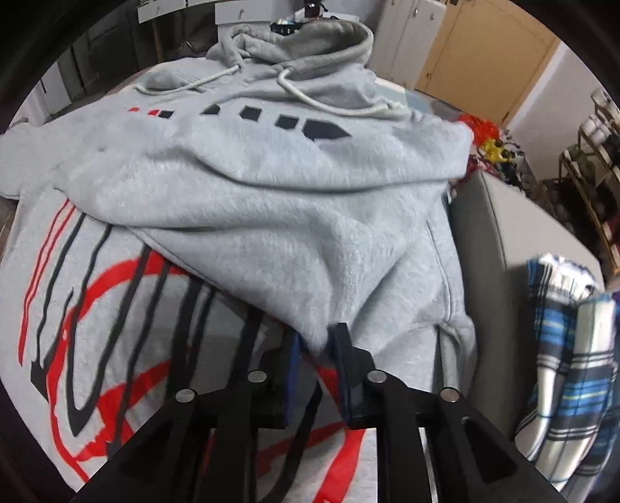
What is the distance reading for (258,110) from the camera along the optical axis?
0.225 m

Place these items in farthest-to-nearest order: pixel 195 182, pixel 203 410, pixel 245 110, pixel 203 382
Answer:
pixel 245 110 → pixel 195 182 → pixel 203 382 → pixel 203 410

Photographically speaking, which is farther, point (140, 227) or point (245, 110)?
point (245, 110)

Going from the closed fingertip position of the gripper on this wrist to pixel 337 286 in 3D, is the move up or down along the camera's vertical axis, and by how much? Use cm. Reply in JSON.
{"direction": "up", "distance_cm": 2.6}

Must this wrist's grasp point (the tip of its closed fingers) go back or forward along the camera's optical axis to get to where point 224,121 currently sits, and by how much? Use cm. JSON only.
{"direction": "forward", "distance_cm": 5.8}

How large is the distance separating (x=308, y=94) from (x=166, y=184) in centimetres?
19.9

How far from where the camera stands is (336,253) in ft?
0.434

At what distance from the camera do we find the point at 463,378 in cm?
13.4

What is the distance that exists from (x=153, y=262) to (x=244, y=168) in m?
0.097

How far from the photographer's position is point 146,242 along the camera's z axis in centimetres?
14.4

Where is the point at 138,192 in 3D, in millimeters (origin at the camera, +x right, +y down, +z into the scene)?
(-143, -60, 146)

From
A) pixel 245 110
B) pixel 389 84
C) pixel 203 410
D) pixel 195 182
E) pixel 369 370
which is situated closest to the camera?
pixel 203 410

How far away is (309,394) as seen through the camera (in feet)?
0.413

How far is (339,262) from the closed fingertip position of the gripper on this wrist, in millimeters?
41

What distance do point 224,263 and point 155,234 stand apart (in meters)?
0.065

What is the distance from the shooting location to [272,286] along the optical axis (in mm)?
128

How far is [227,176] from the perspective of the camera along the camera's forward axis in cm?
15.9

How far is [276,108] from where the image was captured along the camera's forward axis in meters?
0.229

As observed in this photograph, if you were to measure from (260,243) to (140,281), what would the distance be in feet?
0.314

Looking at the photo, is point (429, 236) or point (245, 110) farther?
point (245, 110)

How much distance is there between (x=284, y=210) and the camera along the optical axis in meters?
0.145

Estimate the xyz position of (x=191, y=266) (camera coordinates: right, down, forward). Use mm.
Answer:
(-81, -1, 141)

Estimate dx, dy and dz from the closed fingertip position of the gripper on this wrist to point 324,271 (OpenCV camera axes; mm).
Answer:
(4, -34, 2)

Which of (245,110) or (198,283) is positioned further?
(245,110)

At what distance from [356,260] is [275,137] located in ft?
0.438

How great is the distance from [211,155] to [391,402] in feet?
0.638

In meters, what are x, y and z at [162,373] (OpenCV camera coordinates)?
(-0.096, 0.067, 0.116)
